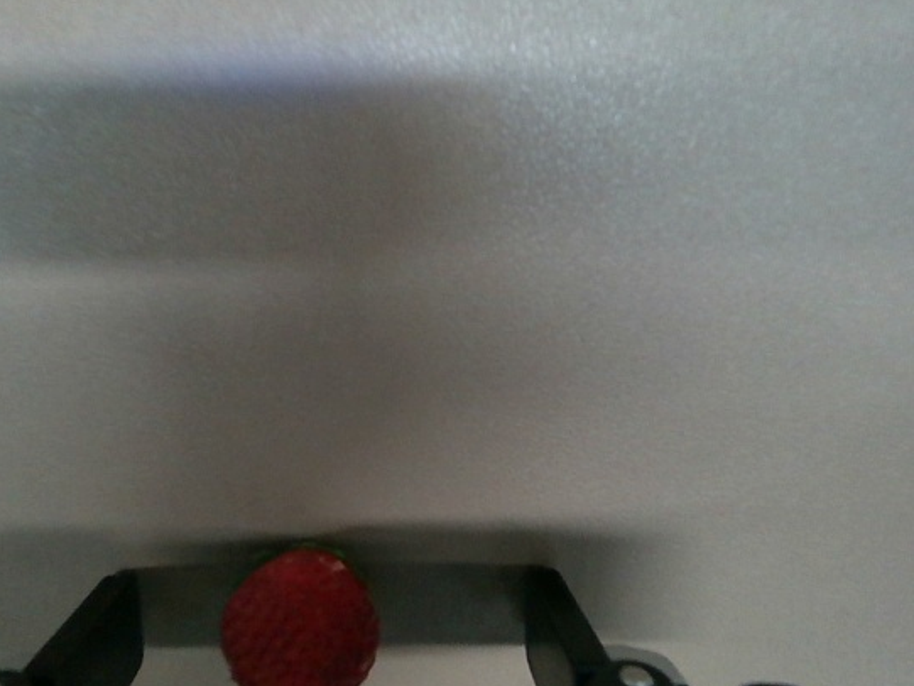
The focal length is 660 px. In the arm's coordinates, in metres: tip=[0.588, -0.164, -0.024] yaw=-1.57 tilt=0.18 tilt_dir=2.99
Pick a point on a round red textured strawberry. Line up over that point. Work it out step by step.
Round red textured strawberry: at (299, 619)
Where the gripper would land: (334, 585)
Offset right in the picture ≈ -0.003 m
Offset up in the picture ≈ 0.020 m (as if seen from straight overhead; perspective puts the point's pixel below the landing spot)
Picture right, in the arm's axes = (cos(yaw), sin(yaw)) = (cos(-1.57), sin(-1.57)) = (0.001, -1.000)
Picture up, in the arm's axes = (-sin(yaw), cos(yaw)) = (1.000, 0.001)
Move = offset right · picture right + offset up · picture up = -0.003 · (0.001, -1.000) + 0.020 · (1.000, 0.001) = (0.020, 0.003) m
Goal = tip + move = (0.588, -0.164) + (0.020, 0.003) = (0.608, -0.161) m
Length of the move = √(0.020² + 0.003²) = 0.02022 m
Lined up to begin with (within 0.02 m)? 0.02022 ≥ 0.02, so no
